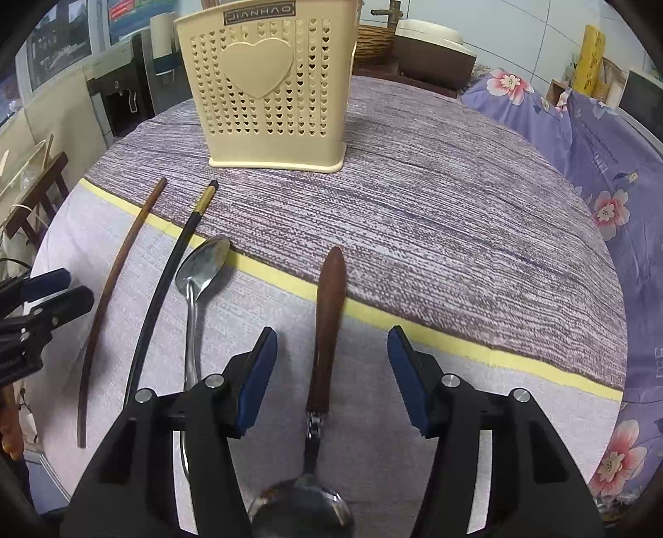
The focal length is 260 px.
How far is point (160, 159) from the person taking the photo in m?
0.23

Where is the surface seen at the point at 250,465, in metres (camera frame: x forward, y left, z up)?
(0.088, 0.039, -0.093)

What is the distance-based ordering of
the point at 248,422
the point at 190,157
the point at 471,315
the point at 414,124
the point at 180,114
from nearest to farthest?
the point at 248,422
the point at 471,315
the point at 190,157
the point at 414,124
the point at 180,114

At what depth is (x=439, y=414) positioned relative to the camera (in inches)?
2.52

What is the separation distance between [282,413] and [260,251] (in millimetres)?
99

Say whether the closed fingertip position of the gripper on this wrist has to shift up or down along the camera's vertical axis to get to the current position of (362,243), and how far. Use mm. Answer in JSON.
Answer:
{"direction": "up", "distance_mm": 52}

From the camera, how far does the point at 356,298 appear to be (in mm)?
144

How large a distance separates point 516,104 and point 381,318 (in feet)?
2.36

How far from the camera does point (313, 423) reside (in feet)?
0.34

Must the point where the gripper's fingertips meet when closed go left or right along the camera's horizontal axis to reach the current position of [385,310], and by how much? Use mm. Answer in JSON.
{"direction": "right", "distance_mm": 29}

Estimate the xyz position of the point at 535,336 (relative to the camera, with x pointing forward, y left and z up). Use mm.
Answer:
(126, -136, -47)

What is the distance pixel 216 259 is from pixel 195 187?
0.11 metres

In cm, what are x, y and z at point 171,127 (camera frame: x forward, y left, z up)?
(29.3, 25.0, 21.8)

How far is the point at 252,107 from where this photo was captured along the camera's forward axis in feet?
0.55

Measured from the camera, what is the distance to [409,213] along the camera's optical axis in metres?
0.19

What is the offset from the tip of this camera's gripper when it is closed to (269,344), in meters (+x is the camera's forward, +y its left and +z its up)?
(-0.020, 0.029, 0.002)

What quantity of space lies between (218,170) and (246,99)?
7.9 centimetres

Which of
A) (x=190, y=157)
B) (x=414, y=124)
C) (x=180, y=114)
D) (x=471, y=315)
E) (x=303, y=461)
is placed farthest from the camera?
(x=180, y=114)

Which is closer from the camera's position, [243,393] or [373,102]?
[243,393]

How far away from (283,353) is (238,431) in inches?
2.49

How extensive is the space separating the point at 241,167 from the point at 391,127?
7.57 inches

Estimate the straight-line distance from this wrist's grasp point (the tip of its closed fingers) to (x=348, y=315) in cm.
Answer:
1.6

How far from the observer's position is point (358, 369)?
4.74 inches

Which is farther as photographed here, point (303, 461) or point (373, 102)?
point (373, 102)

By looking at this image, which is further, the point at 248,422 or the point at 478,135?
the point at 478,135

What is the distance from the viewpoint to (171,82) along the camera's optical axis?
580mm

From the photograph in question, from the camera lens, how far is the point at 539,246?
0.573 ft
